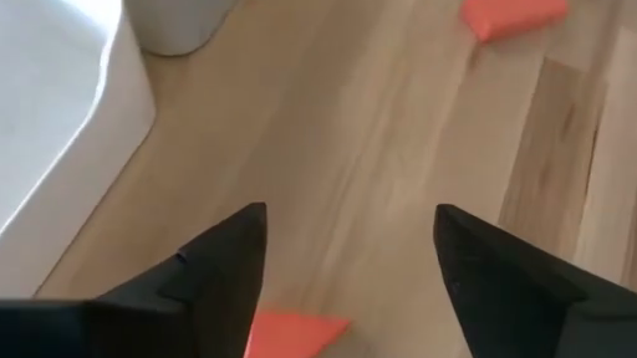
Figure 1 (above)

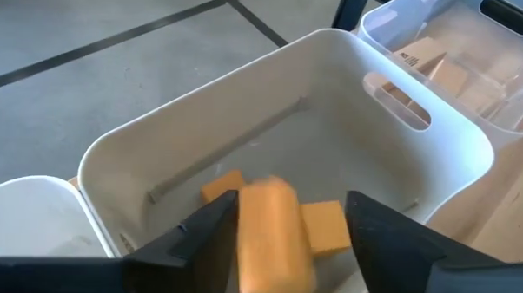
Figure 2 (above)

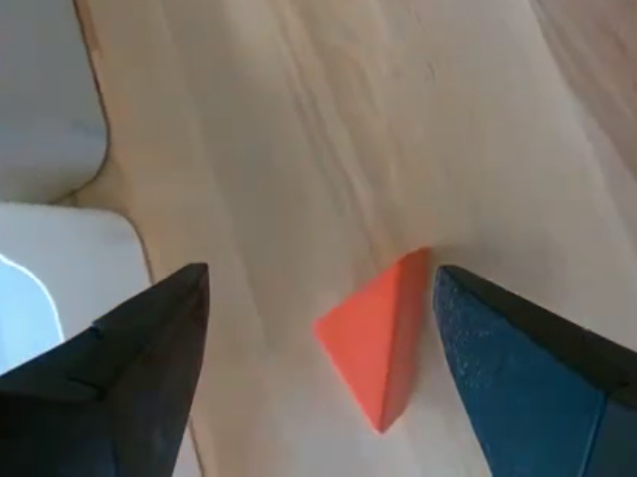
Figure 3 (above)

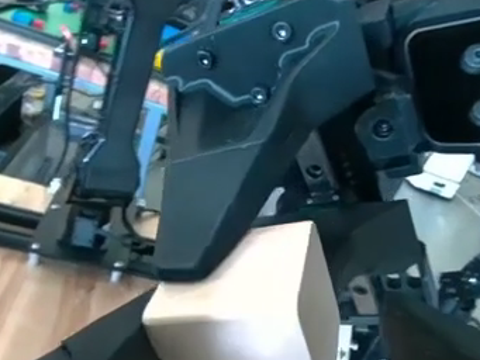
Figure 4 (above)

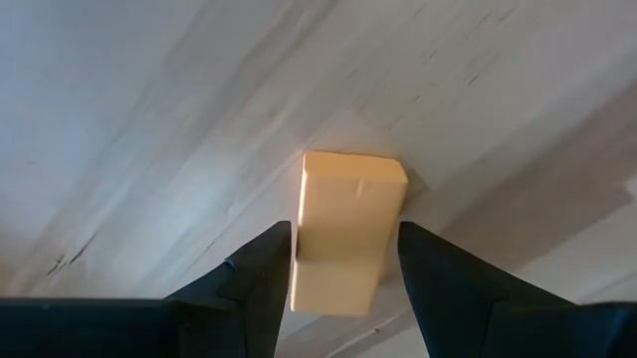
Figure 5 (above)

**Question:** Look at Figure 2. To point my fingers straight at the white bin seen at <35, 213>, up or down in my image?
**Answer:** down

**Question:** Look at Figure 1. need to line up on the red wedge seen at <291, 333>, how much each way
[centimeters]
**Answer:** left by 2.2, down by 6.3

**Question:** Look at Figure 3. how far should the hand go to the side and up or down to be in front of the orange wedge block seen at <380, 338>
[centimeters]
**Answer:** right by 1.8, down by 3.5

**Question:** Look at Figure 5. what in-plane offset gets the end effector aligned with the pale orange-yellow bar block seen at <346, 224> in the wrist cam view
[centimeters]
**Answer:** left by 0.2, up by 1.0

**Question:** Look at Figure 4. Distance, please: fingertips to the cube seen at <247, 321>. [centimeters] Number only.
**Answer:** 2.6

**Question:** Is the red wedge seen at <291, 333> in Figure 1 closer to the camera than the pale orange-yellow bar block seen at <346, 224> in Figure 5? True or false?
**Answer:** false

